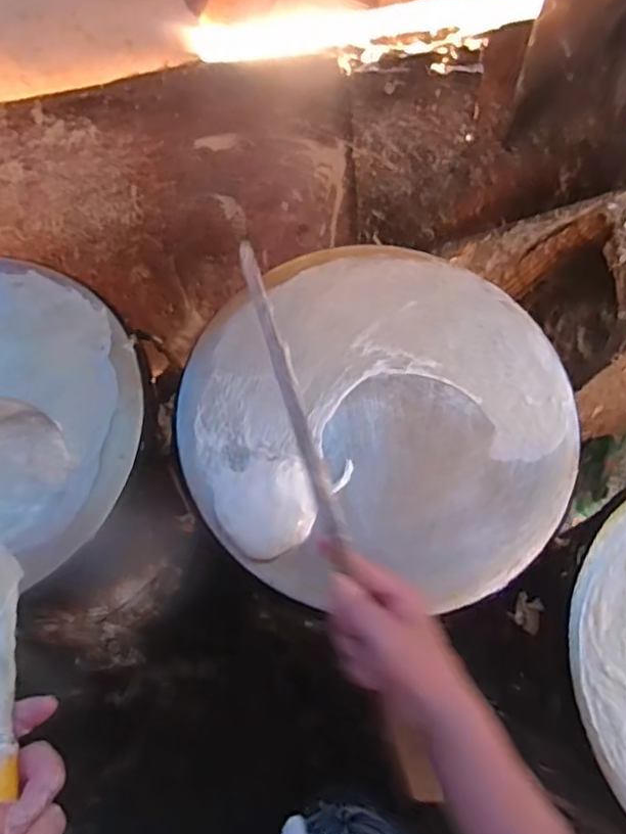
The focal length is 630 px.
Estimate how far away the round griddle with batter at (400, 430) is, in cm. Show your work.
Endpoints: (175, 430), (579, 430)
Actual size ≈ 38.4 cm
Size in pixels = 579 − 175 = 404 px
Distance from the camera = focal length × actual size ÷ size in pixels = 630 × 38.4 ÷ 404 = 59.9 cm
